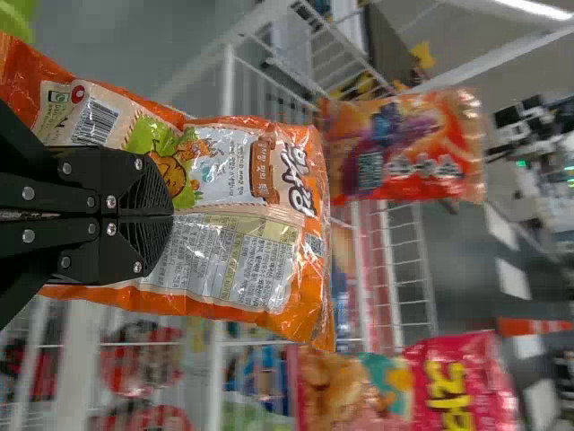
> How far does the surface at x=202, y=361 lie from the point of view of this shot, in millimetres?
546
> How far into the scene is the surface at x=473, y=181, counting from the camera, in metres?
0.447
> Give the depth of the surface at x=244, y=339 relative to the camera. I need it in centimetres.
49.3
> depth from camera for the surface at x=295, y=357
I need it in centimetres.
39.0
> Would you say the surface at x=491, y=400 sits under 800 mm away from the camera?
Yes.
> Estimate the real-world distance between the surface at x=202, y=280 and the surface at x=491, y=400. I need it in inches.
13.9
